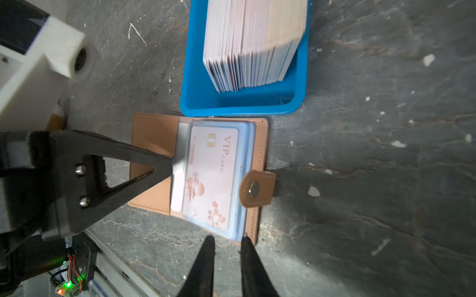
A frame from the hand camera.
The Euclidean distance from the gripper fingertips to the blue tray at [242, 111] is 8 cm.
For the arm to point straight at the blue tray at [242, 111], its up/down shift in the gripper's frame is 6 cm up.
